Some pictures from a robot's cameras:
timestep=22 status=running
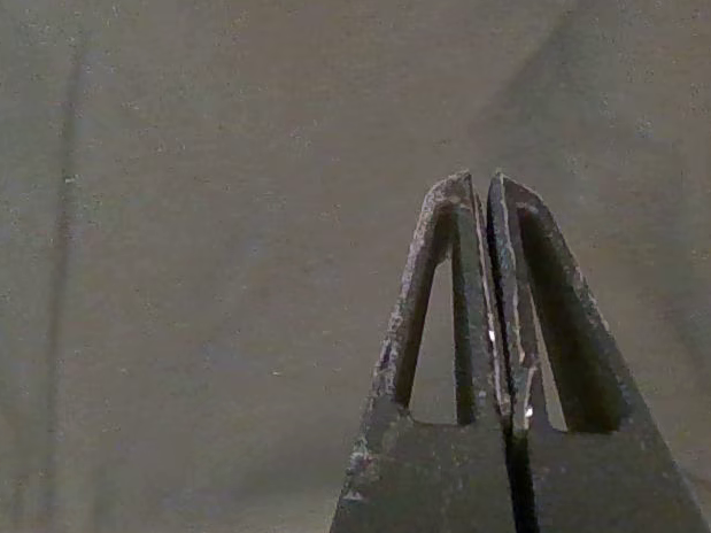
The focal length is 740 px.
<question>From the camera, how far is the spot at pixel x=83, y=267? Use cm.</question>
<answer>Roughly 22.2 centimetres.</answer>
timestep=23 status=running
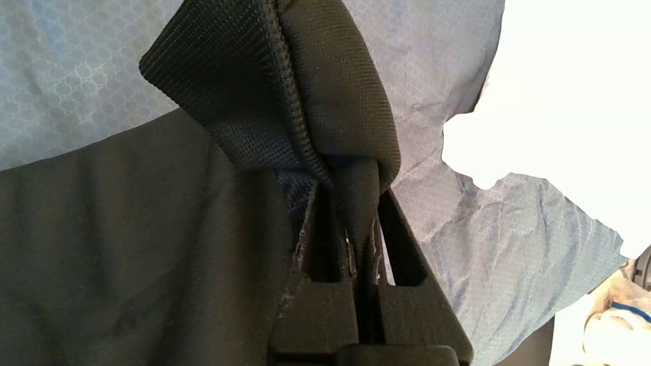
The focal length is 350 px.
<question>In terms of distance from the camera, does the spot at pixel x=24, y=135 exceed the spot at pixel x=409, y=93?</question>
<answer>no</answer>
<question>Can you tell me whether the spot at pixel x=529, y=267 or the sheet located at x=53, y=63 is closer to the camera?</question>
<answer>The nearer one is the sheet located at x=53, y=63.</answer>
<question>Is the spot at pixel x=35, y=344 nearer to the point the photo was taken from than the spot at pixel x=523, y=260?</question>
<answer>yes</answer>
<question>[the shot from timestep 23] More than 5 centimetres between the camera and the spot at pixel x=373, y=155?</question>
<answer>yes</answer>
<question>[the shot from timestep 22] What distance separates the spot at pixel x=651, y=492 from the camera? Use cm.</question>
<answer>Around 7.2 centimetres.</answer>
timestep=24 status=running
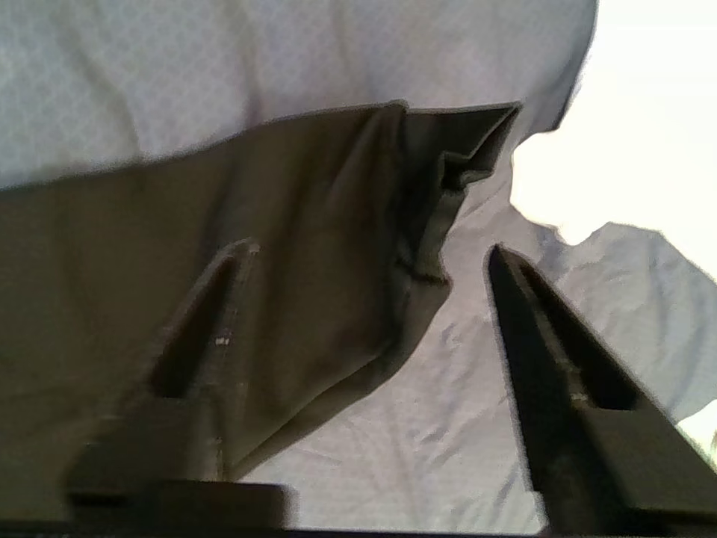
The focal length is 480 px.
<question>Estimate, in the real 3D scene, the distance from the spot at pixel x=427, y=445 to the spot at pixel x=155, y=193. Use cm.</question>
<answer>Looks like 22.3 centimetres.</answer>
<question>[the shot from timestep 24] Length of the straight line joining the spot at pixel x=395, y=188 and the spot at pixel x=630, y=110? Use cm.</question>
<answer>Looks like 24.1 centimetres.</answer>
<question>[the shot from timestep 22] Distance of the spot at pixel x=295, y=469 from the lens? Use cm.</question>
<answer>The depth is 22.2 centimetres.</answer>
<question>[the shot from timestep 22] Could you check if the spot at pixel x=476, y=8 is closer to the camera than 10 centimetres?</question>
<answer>no</answer>
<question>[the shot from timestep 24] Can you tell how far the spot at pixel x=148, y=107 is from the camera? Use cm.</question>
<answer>21.0 centimetres, roughly.</answer>
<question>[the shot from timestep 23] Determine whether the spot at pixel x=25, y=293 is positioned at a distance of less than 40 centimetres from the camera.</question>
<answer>yes</answer>
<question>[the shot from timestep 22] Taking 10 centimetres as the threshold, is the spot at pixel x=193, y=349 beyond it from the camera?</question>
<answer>yes</answer>
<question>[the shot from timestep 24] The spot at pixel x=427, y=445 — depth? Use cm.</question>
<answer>The depth is 31.0 centimetres.</answer>
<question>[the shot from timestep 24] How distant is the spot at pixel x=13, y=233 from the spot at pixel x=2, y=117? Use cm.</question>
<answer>roughly 4.6 centimetres</answer>
